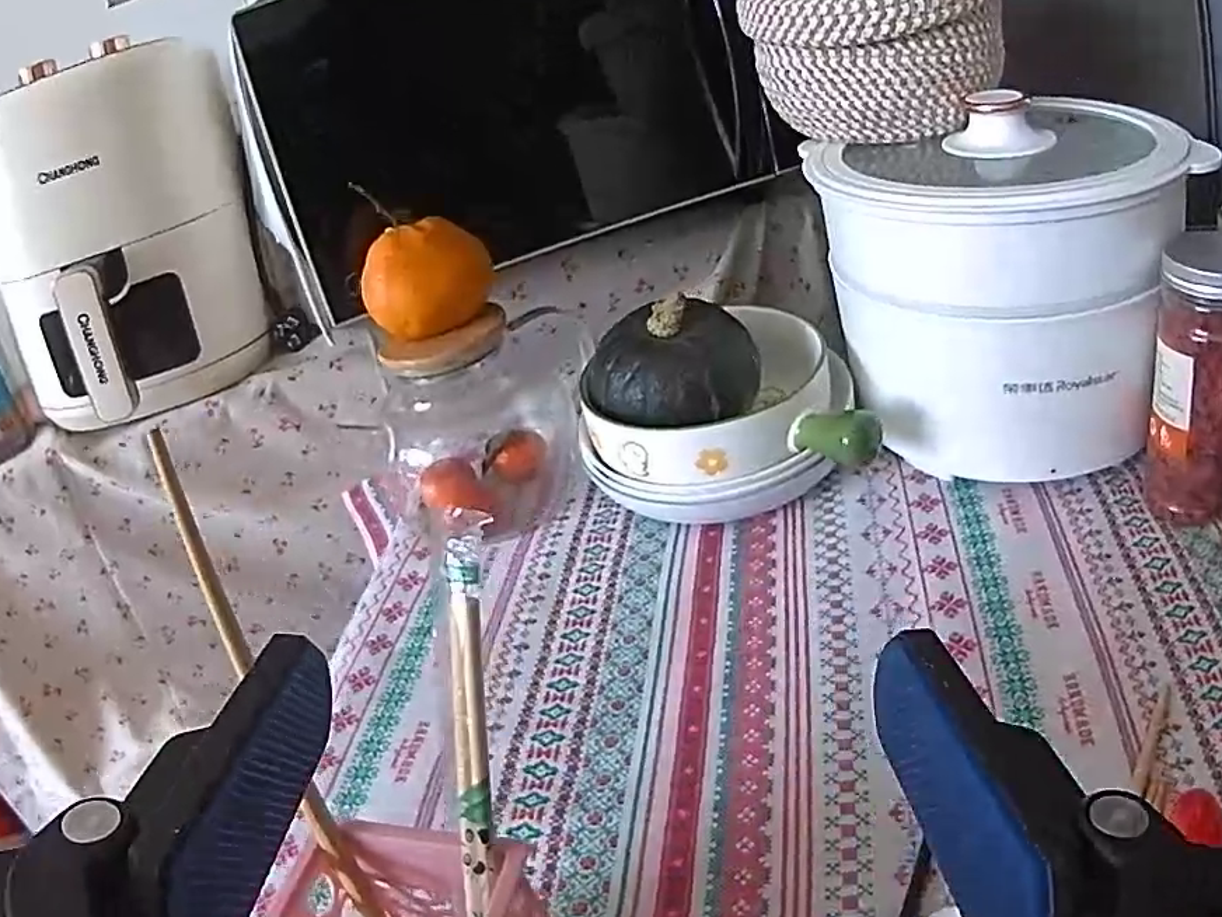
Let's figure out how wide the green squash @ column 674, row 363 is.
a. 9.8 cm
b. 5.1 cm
a.
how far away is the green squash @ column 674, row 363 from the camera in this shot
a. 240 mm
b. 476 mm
b.
